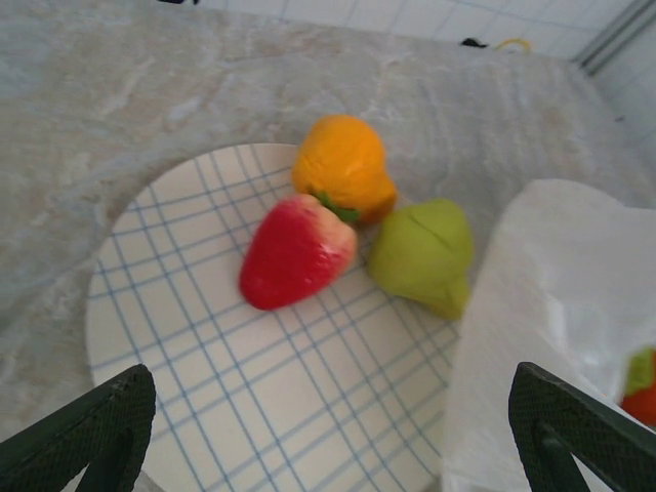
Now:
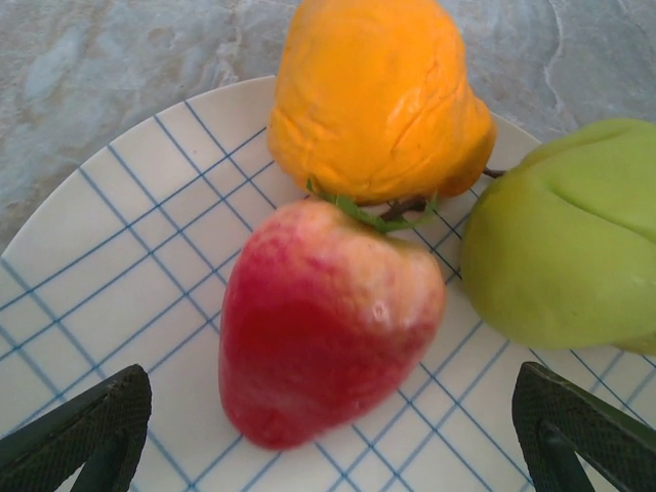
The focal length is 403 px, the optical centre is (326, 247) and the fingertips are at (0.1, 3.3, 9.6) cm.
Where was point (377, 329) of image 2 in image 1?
[325, 241]
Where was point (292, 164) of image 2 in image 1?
[303, 178]
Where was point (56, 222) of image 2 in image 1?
[176, 179]
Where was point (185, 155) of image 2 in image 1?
[243, 169]
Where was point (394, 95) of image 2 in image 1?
[351, 160]
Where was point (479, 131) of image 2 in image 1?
[386, 192]
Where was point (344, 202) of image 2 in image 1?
[322, 196]
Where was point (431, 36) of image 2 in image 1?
[370, 142]
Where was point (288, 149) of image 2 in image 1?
[303, 171]
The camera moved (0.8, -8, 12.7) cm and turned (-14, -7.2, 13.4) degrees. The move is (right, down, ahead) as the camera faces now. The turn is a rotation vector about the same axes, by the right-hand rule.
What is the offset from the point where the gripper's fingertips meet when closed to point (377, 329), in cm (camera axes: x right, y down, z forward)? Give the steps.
Same point in image 1: (325, 241)
Lens distortion: small
Corrected for the turn = (325, 241) rotated by (14, 7.2, -13.4) degrees = (363, 135)
Shift in y = 135 - 329 = -194 px
Pixels from centre = 135 - 247 = -112 px
Depth = (focal length * move down - pixels from centre * move ahead) / shift = (403 * (-8) - (-112) * 12.7) / (-194) = (-3224 - (-1422.4)) / (-194) = -1801.6 / (-194) = 9.3 cm
Right of the camera = (x - centre x) * depth / focal length = (377 - 326) * 9.3 / 403 = 1.2 cm
Down from the camera = (y - centre y) * depth / focal length = (329 - 247) * 9.3 / 403 = 1.9 cm
Offset = (right, down, depth) - fingertips = (1.2, 1.9, 9.3) - (0.1, 3.3, 9.6) = (1.1, -1.4, -0.3) cm
Would closing now pinch that exact spot? maybe
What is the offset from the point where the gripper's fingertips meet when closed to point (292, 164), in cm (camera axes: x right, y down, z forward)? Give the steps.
Same point in image 1: (303, 178)
Lens distortion: small
Corrected for the turn = (303, 178) rotated by (14, 7.2, -13.4) degrees = (325, 73)
Shift in y = 73 - 164 = -91 px
Pixels from centre = 73 - 247 = -174 px
Depth = (focal length * move down - pixels from centre * move ahead) / shift = (403 * (-8) - (-174) * 12.7) / (-91) = (-3224 - (-2209.8)) / (-91) = -1014.2 / (-91) = 11.1 cm
Right of the camera = (x - centre x) * depth / focal length = (292 - 326) * 11.1 / 403 = -0.9 cm
Down from the camera = (y - centre y) * depth / focal length = (164 - 247) * 11.1 / 403 = -2.3 cm
Offset = (right, down, depth) - fingertips = (-0.9, -2.3, 11.1) - (0.1, 3.3, 9.6) = (-1.0, -5.6, 1.5) cm
Would closing now pinch that exact spot? no
